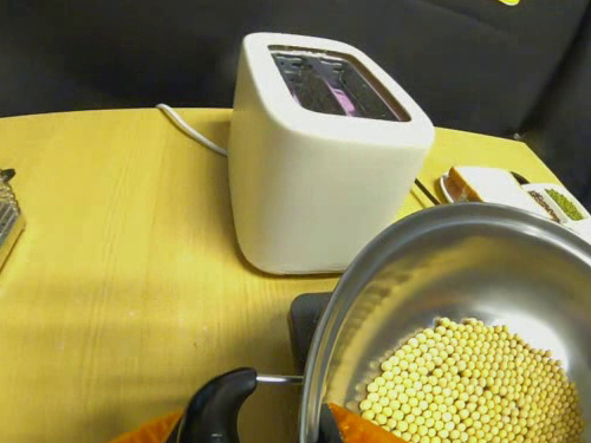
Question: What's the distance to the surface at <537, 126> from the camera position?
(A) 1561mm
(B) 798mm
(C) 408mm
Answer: (B) 798mm

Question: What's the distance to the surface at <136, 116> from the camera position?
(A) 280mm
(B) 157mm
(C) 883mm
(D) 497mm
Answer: (D) 497mm

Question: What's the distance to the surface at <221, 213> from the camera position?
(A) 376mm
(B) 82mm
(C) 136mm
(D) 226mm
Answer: (A) 376mm

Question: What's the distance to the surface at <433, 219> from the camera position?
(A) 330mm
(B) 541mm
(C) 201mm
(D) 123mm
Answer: (C) 201mm

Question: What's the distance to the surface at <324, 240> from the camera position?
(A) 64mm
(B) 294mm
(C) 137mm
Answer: (B) 294mm

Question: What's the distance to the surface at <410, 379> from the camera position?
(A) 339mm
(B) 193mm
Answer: (B) 193mm

